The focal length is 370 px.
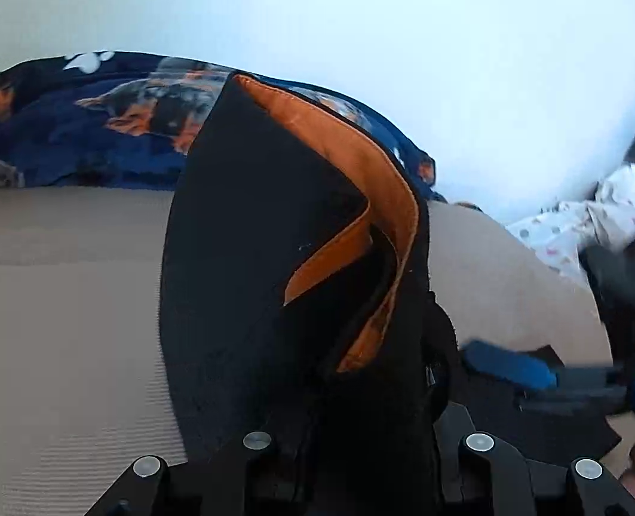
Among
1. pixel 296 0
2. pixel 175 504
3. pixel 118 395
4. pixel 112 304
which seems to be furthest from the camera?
pixel 296 0

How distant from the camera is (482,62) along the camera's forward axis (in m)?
0.686

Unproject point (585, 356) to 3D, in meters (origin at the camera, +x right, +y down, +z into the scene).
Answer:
(0.380, 0.139, 0.409)

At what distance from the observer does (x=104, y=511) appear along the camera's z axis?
0.163 feet

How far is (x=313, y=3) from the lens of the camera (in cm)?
53.4

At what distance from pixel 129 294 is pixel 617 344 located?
0.374 metres

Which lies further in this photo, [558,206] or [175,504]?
[558,206]

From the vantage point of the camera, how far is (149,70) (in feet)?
1.595

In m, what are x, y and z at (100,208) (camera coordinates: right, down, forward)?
(-0.268, -0.062, 0.392)

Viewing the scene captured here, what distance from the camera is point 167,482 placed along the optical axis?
66mm

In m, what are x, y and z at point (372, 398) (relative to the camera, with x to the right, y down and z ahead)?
(0.012, 0.032, 0.080)

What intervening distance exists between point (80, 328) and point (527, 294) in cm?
59.3

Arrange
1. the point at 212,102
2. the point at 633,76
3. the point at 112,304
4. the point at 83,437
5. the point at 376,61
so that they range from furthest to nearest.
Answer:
the point at 633,76
the point at 376,61
the point at 212,102
the point at 112,304
the point at 83,437

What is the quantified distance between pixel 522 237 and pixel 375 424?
105.2 centimetres

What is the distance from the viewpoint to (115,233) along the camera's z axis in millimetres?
363

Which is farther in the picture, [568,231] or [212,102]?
[568,231]

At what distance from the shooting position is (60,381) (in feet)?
0.671

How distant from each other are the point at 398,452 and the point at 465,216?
740mm

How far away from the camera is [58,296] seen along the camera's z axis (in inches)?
10.48

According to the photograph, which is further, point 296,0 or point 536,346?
point 296,0

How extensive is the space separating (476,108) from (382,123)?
294mm

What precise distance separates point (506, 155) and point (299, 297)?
962 mm

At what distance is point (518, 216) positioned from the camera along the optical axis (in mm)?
1020
